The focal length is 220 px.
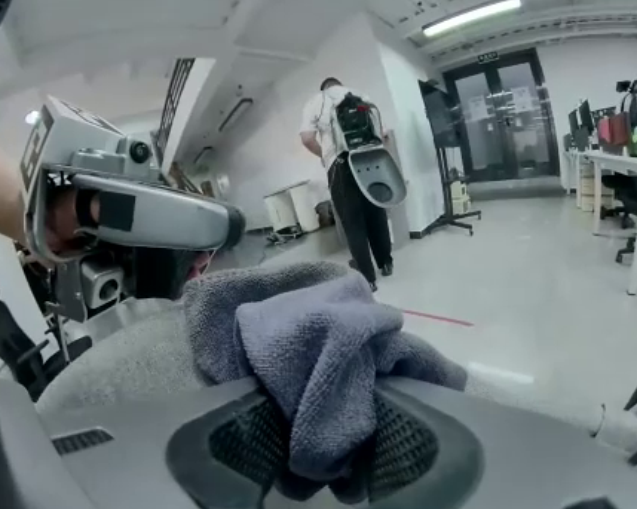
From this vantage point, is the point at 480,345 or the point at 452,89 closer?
the point at 480,345

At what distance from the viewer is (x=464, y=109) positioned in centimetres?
352.6

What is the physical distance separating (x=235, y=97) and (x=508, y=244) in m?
4.59

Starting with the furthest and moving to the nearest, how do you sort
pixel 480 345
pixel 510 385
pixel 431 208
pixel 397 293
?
pixel 431 208 → pixel 397 293 → pixel 480 345 → pixel 510 385

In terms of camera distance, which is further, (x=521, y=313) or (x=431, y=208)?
(x=431, y=208)

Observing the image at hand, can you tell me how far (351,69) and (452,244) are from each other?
2.47 m

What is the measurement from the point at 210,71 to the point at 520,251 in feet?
12.75

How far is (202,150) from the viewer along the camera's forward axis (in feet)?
16.30

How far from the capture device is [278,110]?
3462 mm

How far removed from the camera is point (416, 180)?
8.565 feet

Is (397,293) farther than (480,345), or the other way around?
(397,293)

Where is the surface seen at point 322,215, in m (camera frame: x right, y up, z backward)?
(0.069, 0.606, -3.506)

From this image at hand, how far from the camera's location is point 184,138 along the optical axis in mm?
3910

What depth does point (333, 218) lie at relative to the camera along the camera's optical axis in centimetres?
342.2

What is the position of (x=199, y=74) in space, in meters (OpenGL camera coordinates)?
(-1.594, 2.388, -2.367)

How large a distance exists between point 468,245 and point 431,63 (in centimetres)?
355.6

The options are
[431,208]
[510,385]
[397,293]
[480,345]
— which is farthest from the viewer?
[431,208]

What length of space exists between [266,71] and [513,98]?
14.174 ft

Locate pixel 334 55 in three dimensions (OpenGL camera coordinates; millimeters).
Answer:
(189, 2623, -2416)

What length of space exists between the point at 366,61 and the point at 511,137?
10.313 ft

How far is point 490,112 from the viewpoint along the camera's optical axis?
10.501 ft

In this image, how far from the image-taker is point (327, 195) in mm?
3457

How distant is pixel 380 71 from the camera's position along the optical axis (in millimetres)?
2168
